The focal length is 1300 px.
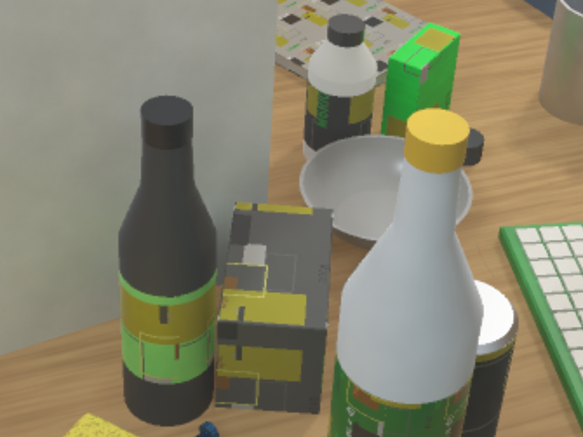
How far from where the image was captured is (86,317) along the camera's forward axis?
92.0 cm

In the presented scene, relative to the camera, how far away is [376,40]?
1.23 meters

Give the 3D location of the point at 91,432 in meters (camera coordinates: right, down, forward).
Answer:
(-0.122, 0.130, 0.804)

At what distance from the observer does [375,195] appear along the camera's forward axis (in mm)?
1053

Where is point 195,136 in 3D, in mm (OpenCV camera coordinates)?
(-64, -55, 869)

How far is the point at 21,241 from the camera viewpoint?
2.791 ft

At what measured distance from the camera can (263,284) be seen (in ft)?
2.80

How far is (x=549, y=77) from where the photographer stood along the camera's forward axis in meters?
1.15

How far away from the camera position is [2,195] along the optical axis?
821mm

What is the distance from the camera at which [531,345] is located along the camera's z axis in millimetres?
934

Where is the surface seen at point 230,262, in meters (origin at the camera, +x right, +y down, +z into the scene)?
(-0.041, 0.029, 0.868)

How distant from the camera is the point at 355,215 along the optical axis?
1.03 m
